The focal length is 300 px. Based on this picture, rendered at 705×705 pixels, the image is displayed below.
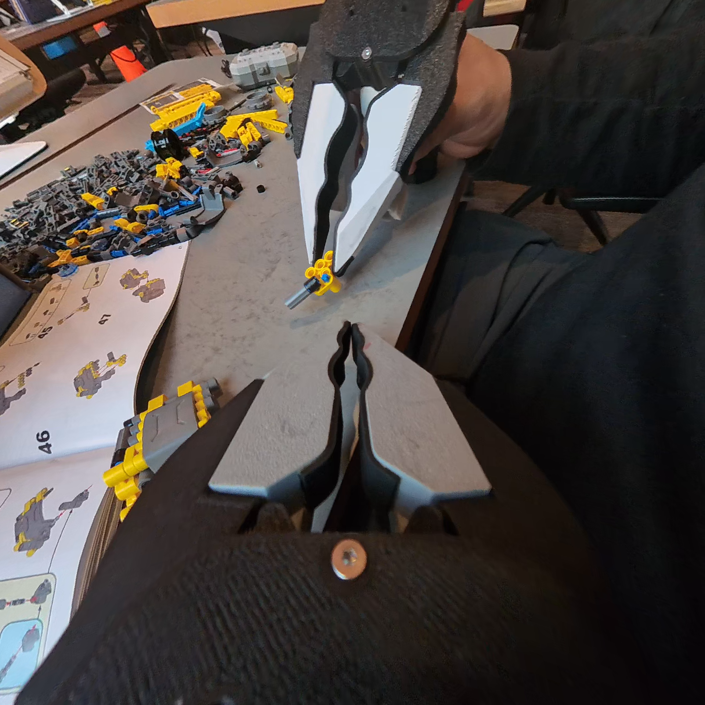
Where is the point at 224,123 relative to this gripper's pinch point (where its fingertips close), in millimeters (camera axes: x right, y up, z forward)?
(-170, 291, 243)

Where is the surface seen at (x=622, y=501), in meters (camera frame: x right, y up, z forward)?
(0.088, -0.049, 0.097)

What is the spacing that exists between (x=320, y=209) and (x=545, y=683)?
0.651ft

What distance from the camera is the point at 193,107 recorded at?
0.415 metres

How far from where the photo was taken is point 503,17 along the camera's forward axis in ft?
1.693

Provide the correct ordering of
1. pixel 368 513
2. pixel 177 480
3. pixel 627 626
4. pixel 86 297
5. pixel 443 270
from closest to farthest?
1. pixel 177 480
2. pixel 627 626
3. pixel 368 513
4. pixel 86 297
5. pixel 443 270

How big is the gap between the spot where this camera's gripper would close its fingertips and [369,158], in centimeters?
9.3

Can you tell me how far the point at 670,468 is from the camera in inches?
3.49

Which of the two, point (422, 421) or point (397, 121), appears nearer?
point (422, 421)

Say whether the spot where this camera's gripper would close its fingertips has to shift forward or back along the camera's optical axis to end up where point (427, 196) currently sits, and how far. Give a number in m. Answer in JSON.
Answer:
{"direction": "forward", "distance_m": 0.093}

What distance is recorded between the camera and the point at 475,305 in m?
0.279

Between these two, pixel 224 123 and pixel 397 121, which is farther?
pixel 224 123

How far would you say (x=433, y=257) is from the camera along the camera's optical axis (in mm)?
214

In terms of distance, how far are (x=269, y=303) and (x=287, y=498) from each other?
0.524ft

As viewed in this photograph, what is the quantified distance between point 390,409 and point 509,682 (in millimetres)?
54

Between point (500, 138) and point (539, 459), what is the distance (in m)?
0.242

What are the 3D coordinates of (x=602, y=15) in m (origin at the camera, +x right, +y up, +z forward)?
(0.530, 0.715, 0.629)

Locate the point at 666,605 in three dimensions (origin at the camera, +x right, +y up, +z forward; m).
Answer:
(0.086, -0.069, 0.081)

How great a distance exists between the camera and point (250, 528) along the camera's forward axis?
2.33 inches

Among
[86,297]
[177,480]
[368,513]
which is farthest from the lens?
[86,297]

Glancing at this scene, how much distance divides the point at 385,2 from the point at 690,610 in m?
0.265

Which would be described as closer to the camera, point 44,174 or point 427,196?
point 427,196

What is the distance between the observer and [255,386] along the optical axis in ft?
0.304

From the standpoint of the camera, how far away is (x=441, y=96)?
14.6 cm

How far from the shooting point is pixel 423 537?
0.173ft

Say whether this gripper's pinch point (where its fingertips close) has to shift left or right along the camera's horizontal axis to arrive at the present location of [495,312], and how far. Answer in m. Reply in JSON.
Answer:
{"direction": "right", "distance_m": 0.133}

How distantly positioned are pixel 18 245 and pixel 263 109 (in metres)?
0.332
